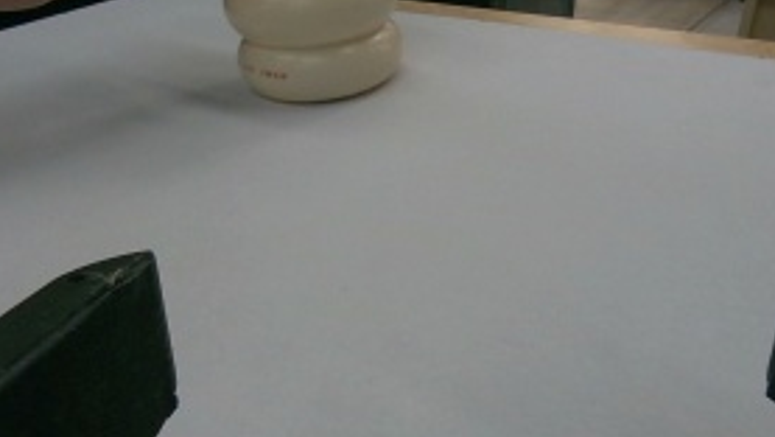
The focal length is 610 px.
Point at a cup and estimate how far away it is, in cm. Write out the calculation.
Position in the image: (317, 23)
Edge pixels: (233, 25), (395, 25)
Span in pixels = 395 - 233 = 162 px
True span ≈ 9.5 cm
Distance from the camera = focal length * true span / span in pixels = 610 * 9.5 / 162 = 35.8 cm
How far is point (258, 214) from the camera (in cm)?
26.9
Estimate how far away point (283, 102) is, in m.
0.373
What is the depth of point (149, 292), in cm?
8.3
